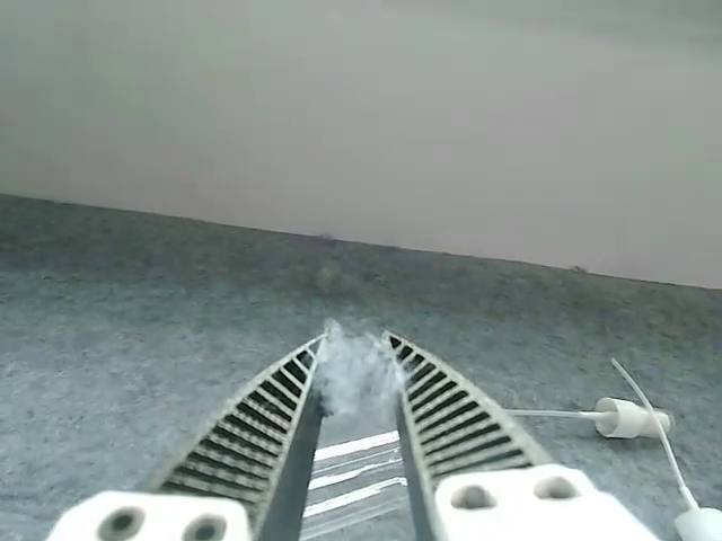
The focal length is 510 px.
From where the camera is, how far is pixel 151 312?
1.186ft

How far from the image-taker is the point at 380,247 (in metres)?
0.486

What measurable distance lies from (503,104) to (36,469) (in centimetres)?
40.1

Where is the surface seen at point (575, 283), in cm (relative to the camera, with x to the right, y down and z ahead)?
(19.6, 1.0, 46.9)

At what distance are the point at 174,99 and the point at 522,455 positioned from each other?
1.416ft

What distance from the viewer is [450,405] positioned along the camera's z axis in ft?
0.332

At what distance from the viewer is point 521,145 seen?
0.438 meters

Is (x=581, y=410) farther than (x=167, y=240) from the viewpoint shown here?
No

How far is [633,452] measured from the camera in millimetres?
304

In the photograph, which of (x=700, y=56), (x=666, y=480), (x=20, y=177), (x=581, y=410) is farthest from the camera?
(x=20, y=177)

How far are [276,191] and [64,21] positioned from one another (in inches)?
8.32

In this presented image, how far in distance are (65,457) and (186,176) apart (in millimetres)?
279

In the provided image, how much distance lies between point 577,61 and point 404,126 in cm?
14.3

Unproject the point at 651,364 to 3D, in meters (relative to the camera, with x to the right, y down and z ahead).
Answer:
(0.215, 0.068, 0.380)

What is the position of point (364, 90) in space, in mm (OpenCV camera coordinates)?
(2, -151, 421)

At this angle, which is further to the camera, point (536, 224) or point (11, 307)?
point (536, 224)

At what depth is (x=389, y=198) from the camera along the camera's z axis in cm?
46.8

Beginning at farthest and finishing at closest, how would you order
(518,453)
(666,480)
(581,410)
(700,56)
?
1. (700,56)
2. (581,410)
3. (666,480)
4. (518,453)

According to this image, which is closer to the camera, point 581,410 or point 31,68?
point 581,410

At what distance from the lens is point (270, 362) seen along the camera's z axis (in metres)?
0.332

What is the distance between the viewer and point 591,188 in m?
0.454

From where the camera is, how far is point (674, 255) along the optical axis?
48.3 cm
